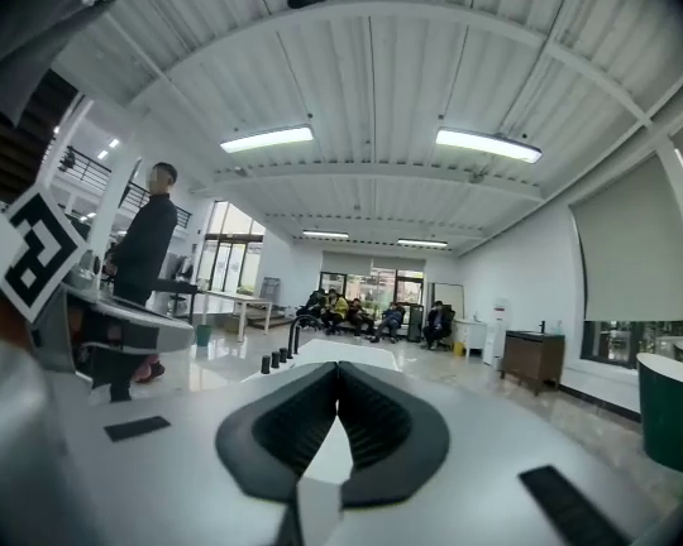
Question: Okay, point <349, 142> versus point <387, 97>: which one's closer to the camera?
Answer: point <387, 97>

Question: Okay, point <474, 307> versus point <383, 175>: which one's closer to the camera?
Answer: point <383, 175>

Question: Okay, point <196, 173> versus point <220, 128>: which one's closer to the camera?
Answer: point <220, 128>

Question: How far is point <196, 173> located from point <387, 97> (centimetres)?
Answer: approx. 326 cm

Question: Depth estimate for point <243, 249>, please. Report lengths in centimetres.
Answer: approx. 612 cm

